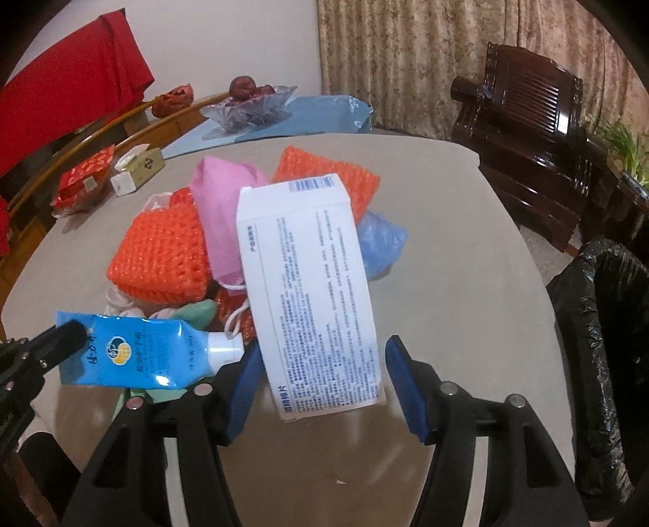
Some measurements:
> To pick up the white box, how wide is it across? Use a full sentence.
To grasp the white box, the gripper must open about 5 centimeters.
> the depth at the white box? Use a full sentence.
The z-distance from the camera to the white box is 11 centimeters.
> Can you tell how far the blue tube is from the camera? Use a full sentence.
The distance between the lens and the blue tube is 11 centimeters.
